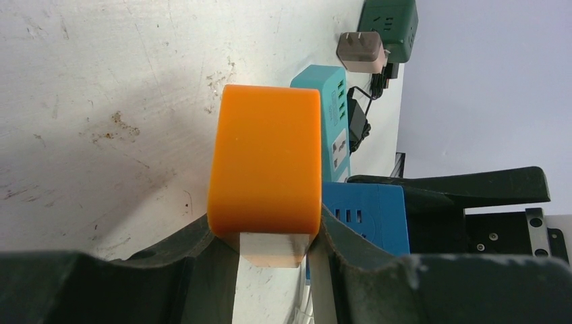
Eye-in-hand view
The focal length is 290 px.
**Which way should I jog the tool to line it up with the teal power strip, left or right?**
To center on the teal power strip, the arm must translate right.

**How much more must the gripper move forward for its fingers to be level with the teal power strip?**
The gripper's remaining advance to be level with the teal power strip is 128 mm.

